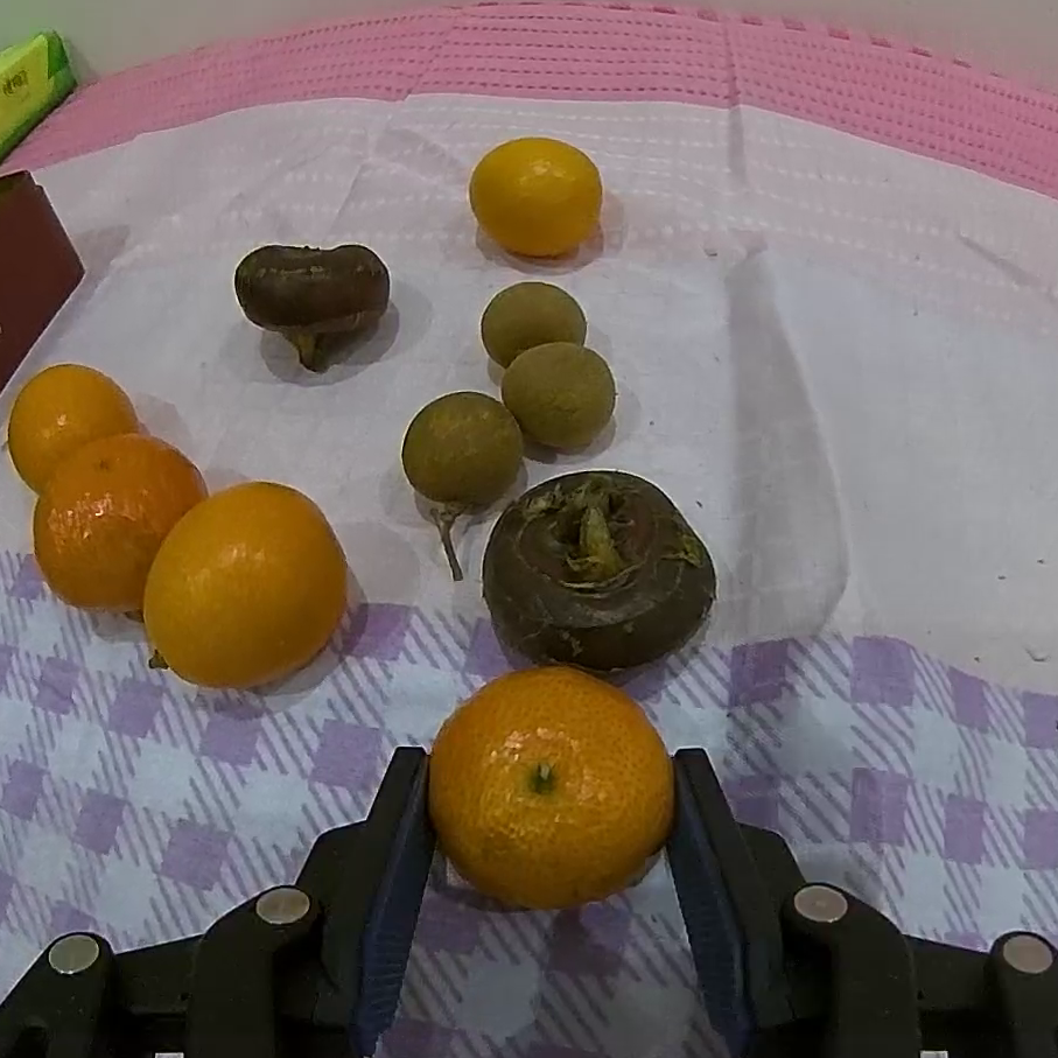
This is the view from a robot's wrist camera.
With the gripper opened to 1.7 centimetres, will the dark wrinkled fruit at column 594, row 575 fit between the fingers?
Nope.
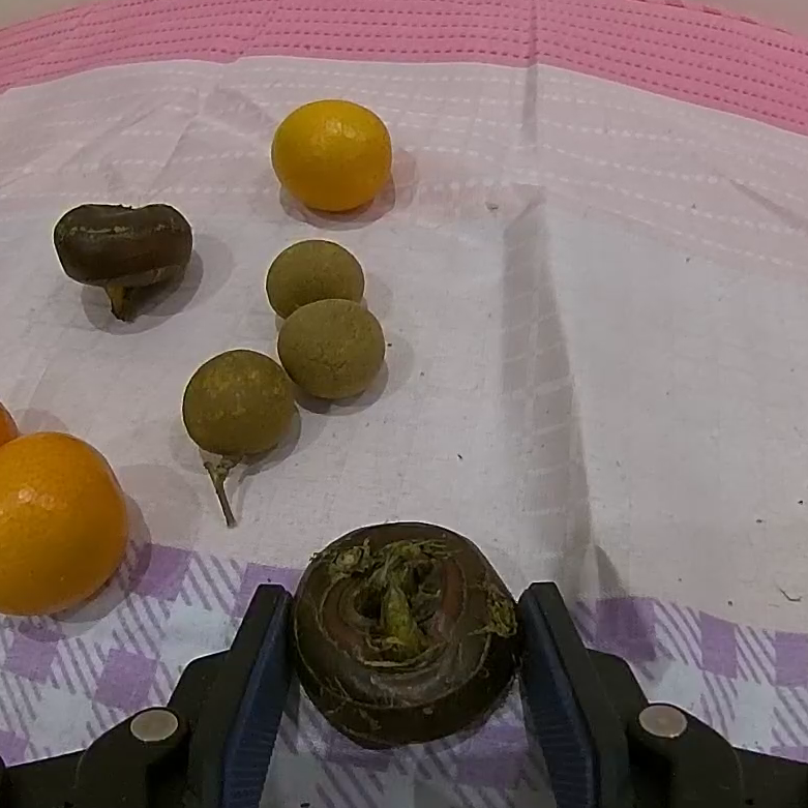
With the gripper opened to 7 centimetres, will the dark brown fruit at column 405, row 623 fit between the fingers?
Yep.
